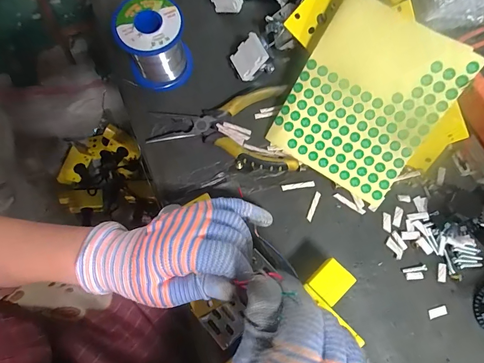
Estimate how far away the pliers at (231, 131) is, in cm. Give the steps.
Edge pixels: (146, 141), (300, 168)
True size parallel to the image plane ≈ 15.8 cm
Size in pixels = √((300 − 146)² + (168 − 141)²) = 156 px
Focal length ≈ 330 px
Depth = focal length × true size ÷ size in pixels = 330 × 15.8 ÷ 156 = 33.4 cm
